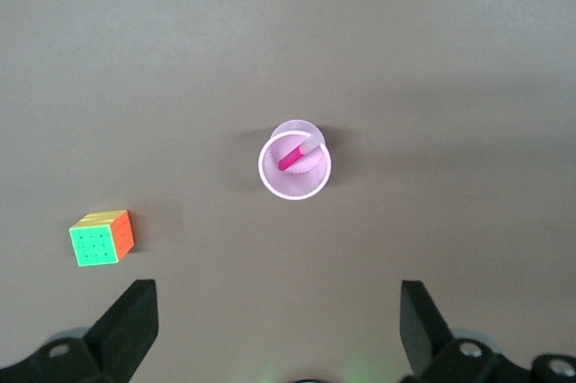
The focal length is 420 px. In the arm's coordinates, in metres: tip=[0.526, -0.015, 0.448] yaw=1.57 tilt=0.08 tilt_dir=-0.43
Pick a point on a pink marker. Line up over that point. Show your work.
Pink marker: at (314, 142)
Going straight down, the gripper lands at: (307, 153)
Error right in the image ≈ 0.009 m
Error up in the image ≈ 0.014 m
Image right, in the arm's axes = (cos(yaw), sin(yaw)) = (cos(1.57), sin(1.57)) = (0.001, 1.000)
Image up, in the arm's axes = (-sin(yaw), cos(yaw)) = (-1.000, 0.001)
Move = error right × image right + error up × image up = 0.009 × (0.001, 1.000) + 0.014 × (-1.000, 0.001) = (-0.014, 0.009) m
Target = tip + move = (0.526, -0.015) + (-0.014, 0.009) = (0.512, -0.006) m
Distance to move = √((-0.014)² + 0.009²) = 0.017 m
Lined up before moving (within 0.02 m)? 0.017 < 0.02, so yes
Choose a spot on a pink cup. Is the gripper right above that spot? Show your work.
Pink cup: at (297, 183)
Going straight down, the gripper lands at: (307, 153)
Error right in the image ≈ -0.017 m
Error up in the image ≈ -0.052 m
Image right, in the arm's axes = (cos(yaw), sin(yaw)) = (cos(1.57), sin(1.57)) = (0.001, 1.000)
Image up, in the arm's axes = (-sin(yaw), cos(yaw)) = (-1.000, 0.001)
Move = error right × image right + error up × image up = -0.017 × (0.001, 1.000) + (-0.052) × (-1.000, 0.001) = (0.052, -0.017) m
Target = tip + move = (0.526, -0.015) + (0.052, -0.017) = (0.578, -0.032) m
Distance to move = √(0.052² + (-0.017)²) = 0.055 m
Lined up (within 0.02 m)? 0.055 ≥ 0.02, so no
